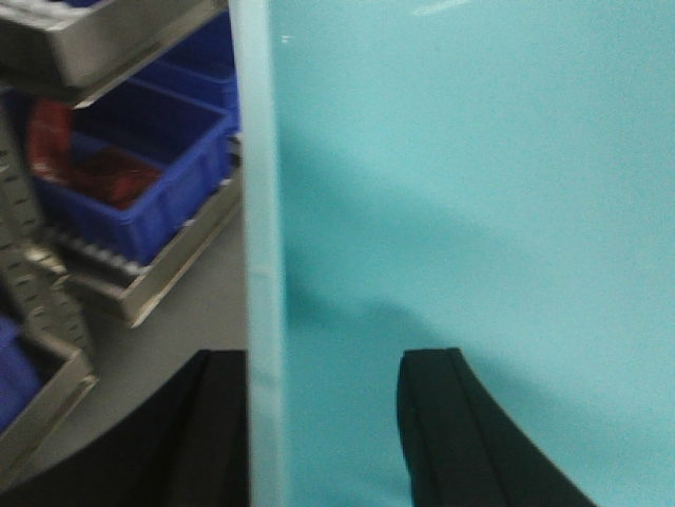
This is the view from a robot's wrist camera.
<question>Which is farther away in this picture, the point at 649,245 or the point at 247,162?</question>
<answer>The point at 649,245</answer>
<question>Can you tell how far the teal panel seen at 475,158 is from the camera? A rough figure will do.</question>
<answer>About 6in</answer>
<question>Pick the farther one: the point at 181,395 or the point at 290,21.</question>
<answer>The point at 290,21</answer>
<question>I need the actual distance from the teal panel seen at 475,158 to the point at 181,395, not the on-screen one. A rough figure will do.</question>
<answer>About 4in</answer>
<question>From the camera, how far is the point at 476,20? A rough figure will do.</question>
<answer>About 6in</answer>
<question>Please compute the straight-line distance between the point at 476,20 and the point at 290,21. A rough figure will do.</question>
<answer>About 2in</answer>
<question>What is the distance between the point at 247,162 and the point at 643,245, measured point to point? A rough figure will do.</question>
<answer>About 5in</answer>
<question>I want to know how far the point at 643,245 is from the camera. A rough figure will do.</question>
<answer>About 6in</answer>
